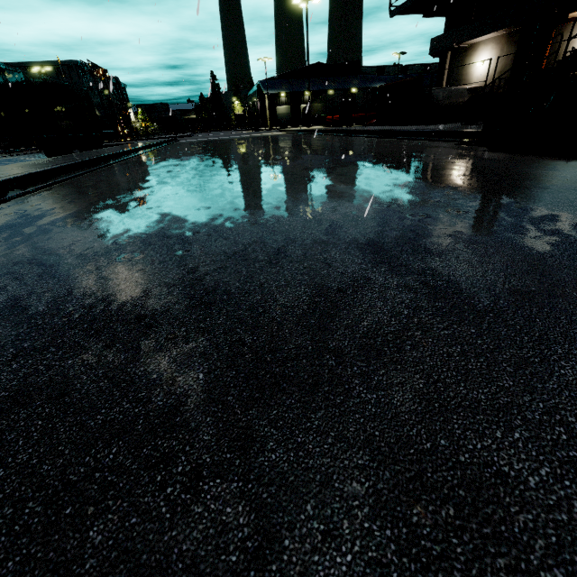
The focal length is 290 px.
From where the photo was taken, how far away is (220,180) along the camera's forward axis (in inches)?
211

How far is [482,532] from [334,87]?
218 feet

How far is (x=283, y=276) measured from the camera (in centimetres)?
183

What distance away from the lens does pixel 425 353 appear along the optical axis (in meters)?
1.16

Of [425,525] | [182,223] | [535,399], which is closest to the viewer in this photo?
[425,525]

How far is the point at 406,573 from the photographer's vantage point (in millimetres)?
609

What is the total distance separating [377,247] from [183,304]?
1.40 meters

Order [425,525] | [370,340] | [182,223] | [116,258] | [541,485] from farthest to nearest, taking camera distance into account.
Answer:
[182,223] → [116,258] → [370,340] → [541,485] → [425,525]

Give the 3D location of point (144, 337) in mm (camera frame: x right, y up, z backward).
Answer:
(-688, -235, -1380)

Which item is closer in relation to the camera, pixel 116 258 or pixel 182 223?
pixel 116 258

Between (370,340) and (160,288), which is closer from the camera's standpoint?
(370,340)

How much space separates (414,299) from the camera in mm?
1502

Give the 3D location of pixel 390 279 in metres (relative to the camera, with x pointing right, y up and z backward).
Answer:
(0.61, 0.06, -1.71)

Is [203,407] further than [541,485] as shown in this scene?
Yes

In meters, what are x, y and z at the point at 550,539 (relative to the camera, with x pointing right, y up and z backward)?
(0.58, -0.56, -0.64)

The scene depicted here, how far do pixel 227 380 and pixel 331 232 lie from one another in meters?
1.73

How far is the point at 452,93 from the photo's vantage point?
1730cm

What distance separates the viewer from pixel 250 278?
1.84m

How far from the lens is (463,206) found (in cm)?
289

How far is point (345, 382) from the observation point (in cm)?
106

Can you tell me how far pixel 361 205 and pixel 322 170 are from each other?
8.90 feet

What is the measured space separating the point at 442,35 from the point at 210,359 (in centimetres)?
2965

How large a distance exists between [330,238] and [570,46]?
22603mm
